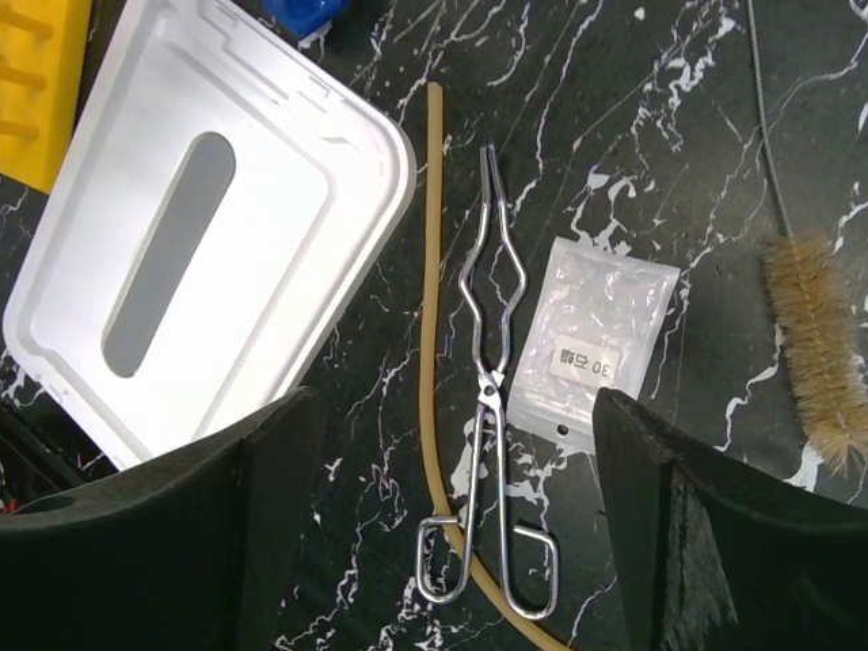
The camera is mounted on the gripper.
- If a robot misplaced the brown brush @ (841, 421) onto the white lid @ (219, 121)'s location, which direction in the image fixes it, left or right?
= right
- If the camera were level and pointing due north, would the white lid @ (219, 121) be toward the west or east?
= west
- Would the left-right distance between the brown brush @ (841, 421) and the white packet @ (605, 292) start shrinking if the brown brush @ (841, 421) rolled toward the right of the picture?
= no
- Suppose you stand behind the camera facing the same way. Which shoulder, right or left, is the white packet @ (605, 292) farther from?
= left
